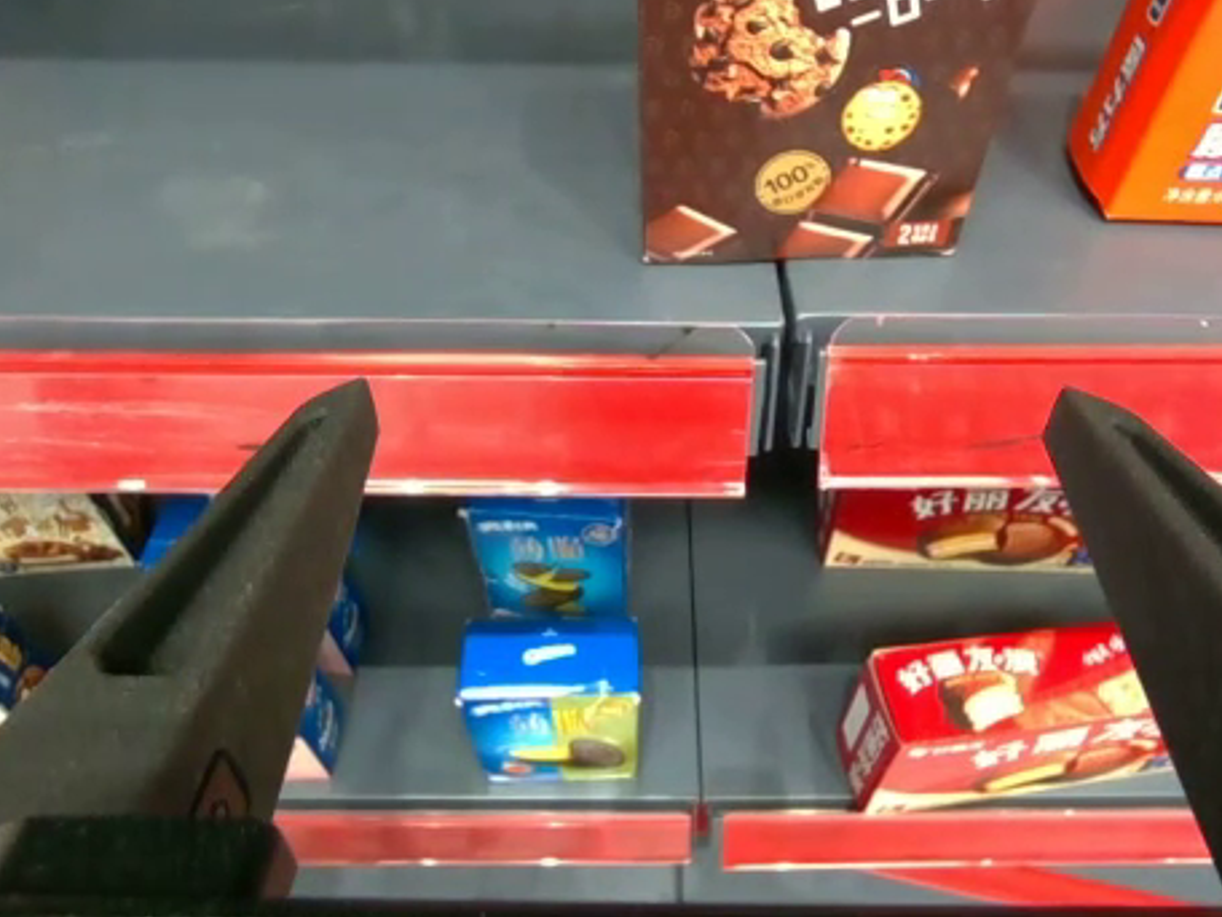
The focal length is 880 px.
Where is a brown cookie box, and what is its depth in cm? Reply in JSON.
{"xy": [834, 105], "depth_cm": 20.4}
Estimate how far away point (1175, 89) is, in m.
0.22
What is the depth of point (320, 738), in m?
0.50
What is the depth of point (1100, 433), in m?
0.11
